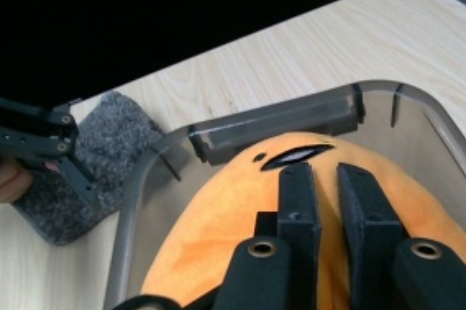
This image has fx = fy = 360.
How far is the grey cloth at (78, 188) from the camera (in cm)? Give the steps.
Real span ≈ 14.2 cm
Opposite edges: (40, 233), (144, 113)
Span in the image = sqrt((144 - 40)^2 + (233 - 113)^2) = 159 px
Distance = focal length * real span / span in the image = 360 * 14.2 / 159 = 32.2 cm
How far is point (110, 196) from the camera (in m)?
0.331
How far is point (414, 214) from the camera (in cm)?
10.1
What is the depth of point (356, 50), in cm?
42.5
